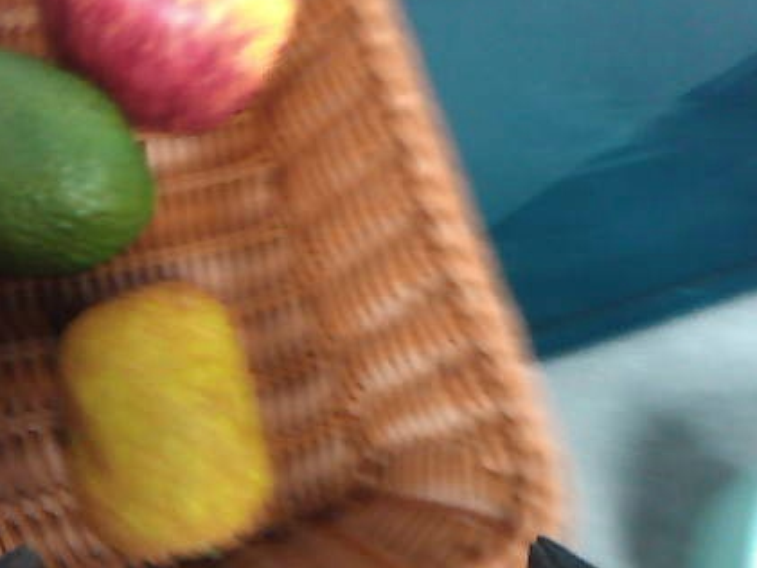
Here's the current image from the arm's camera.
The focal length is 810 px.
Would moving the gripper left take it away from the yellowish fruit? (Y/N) N
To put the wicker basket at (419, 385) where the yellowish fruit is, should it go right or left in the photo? Left
